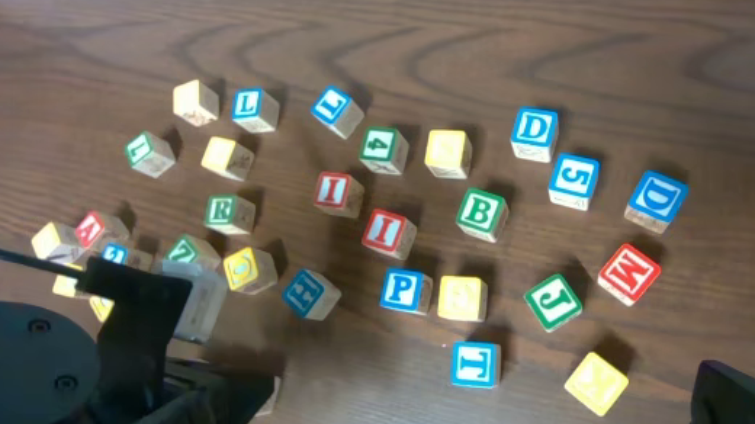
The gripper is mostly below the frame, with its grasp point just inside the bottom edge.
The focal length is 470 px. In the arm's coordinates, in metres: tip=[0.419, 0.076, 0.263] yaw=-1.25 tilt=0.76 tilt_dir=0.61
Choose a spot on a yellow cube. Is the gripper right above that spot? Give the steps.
Yellow cube: at (597, 384)
Where the gripper would land: (533, 396)
Gap right in the picture ~ 0.044 m
Gap up in the picture ~ 0.009 m
Picture right, in the arm's axes = (cos(yaw), sin(yaw)) = (cos(-1.25), sin(-1.25)) = (0.315, -0.949)
Picture up, in the arm's axes = (-sin(yaw), cos(yaw)) = (0.949, 0.315)
Move = gap right * picture right + gap up * picture up = 0.044 * (0.315, -0.949) + 0.009 * (0.949, 0.315) = (0.022, -0.039) m
New position = tip + move = (0.419, 0.076) + (0.022, -0.039) = (0.441, 0.037) m
Length of the move = sqrt(0.022**2 + (-0.039)**2) = 0.045 m
Lined up (within 0.02 m)? 0.045 >= 0.02, so no
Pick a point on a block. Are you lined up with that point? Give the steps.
Block: at (626, 276)
Where the gripper would land: (533, 396)
Gap right in the picture ~ 0.068 m
Gap up in the picture ~ 0.078 m
Picture right, in the arm's axes = (cos(yaw), sin(yaw)) = (cos(-1.25), sin(-1.25)) = (0.315, -0.949)
Picture up, in the arm's axes = (-sin(yaw), cos(yaw)) = (0.949, 0.315)
Move = gap right * picture right + gap up * picture up = 0.068 * (0.315, -0.949) + 0.078 * (0.949, 0.315) = (0.095, -0.040) m
New position = tip + move = (0.419, 0.076) + (0.095, -0.040) = (0.514, 0.036) m
Length of the move = sqrt(0.095**2 + (-0.040)**2) = 0.103 m
Lined up (within 0.02 m)? 0.103 >= 0.02, so no
